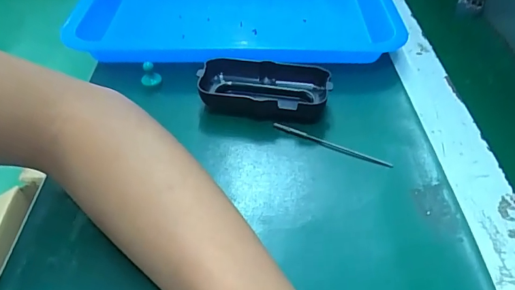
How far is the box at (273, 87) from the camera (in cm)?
33.9
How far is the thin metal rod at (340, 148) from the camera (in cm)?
30.9
